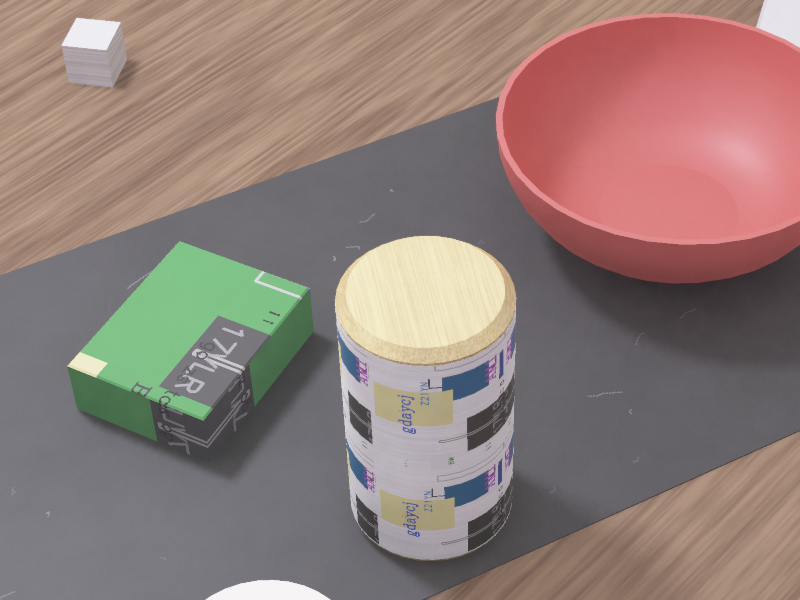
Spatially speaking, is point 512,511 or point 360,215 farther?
point 360,215

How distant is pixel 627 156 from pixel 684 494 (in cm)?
20.7

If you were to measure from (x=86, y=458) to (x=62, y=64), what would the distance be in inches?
10.98

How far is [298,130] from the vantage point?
3.010ft

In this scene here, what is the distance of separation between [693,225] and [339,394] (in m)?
0.192

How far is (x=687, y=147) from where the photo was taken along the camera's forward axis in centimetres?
88.8

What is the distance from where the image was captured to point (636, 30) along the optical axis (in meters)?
0.880

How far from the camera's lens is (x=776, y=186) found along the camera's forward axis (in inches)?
33.81

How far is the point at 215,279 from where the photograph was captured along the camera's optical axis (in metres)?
0.800

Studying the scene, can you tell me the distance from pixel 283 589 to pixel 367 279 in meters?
0.126

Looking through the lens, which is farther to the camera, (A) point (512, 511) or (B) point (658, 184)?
(B) point (658, 184)

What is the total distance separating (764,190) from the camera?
33.94 inches

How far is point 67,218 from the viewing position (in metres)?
0.876

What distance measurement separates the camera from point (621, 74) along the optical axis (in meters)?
0.889

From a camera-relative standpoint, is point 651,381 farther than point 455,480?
Yes

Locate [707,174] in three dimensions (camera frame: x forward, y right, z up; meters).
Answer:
(0.876, 0.149, 0.061)

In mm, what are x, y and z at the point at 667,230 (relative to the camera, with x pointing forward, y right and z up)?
(849, 125, 33)
